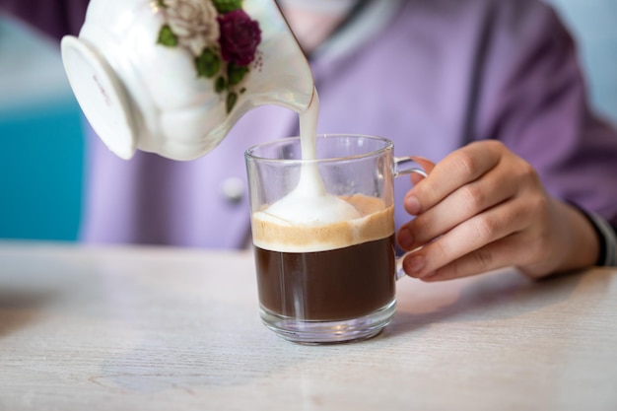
Operator: How wide is the glass mug @ (326,237), for grasping purposes?
Robot: Looks like 68 mm.
Operator: Please estimate the real-world length of the glass mug @ (326,237), taking its longest visible dimension.
Robot: Best guess, 99 mm.
Operator: Estimate the camera's range to the glass mug @ (326,237).
Robot: It's about 494 mm away.
